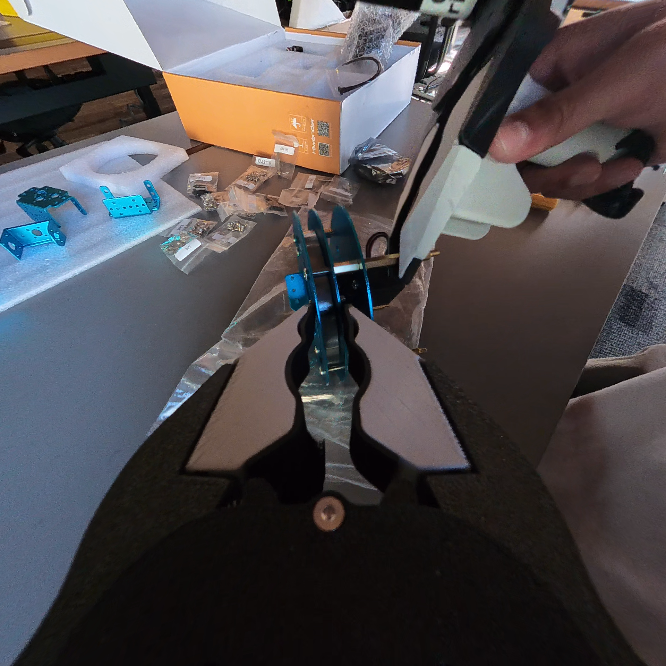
Give me the depth of the grey table at (x=90, y=360).
a: 24 centimeters b: 13 centimeters
Answer: a
Which lies at the greater depth: the white foam sheet at (x=54, y=252) or the spot at (x=150, y=80)?
a: the white foam sheet at (x=54, y=252) b: the spot at (x=150, y=80)
Answer: b
In three-dimensional space, how far apart are the white foam sheet at (x=54, y=252) and the spot at (x=150, y=80)?
a: 216 centimeters b: 871 centimeters c: 434 centimeters d: 108 centimeters
Answer: d
Measure how much further back the spot at (x=537, y=70) is relative to the spot at (x=537, y=27).
a: 3 centimeters b: 5 centimeters
Answer: a
So how far away from us is the spot at (x=637, y=502) in this picture?
a: 16 centimeters b: 55 centimeters c: 30 centimeters d: 103 centimeters
Answer: a
